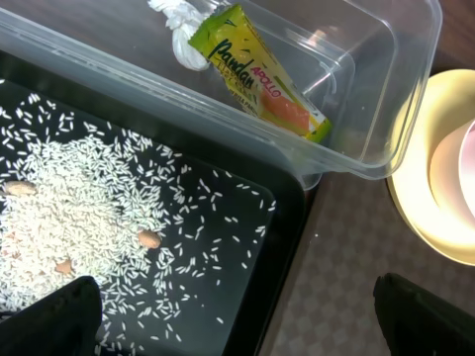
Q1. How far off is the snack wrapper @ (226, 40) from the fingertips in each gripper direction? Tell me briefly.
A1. 0.2 inches to the left, 2.4 inches up and 7.1 inches forward.

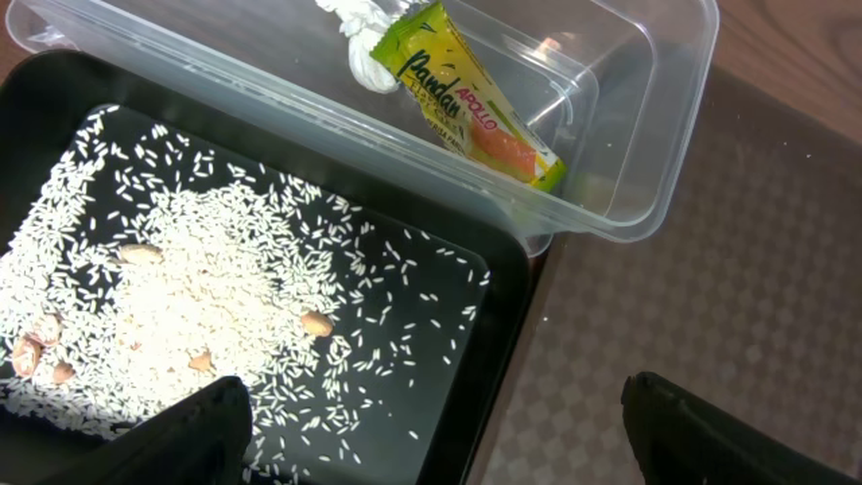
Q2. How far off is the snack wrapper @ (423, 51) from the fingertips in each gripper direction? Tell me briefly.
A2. 0.2 inches to the left, 2.4 inches up and 7.1 inches forward.

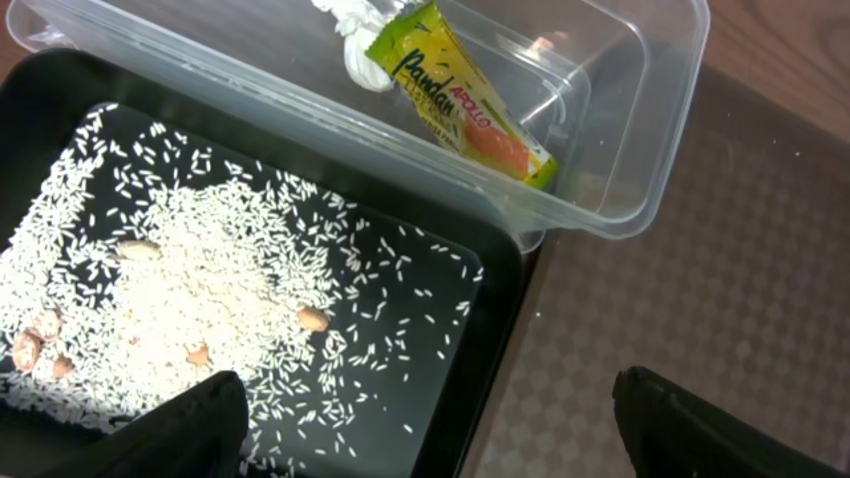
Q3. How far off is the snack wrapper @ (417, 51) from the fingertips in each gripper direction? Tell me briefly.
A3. 0.2 inches to the left, 2.4 inches up and 7.1 inches forward.

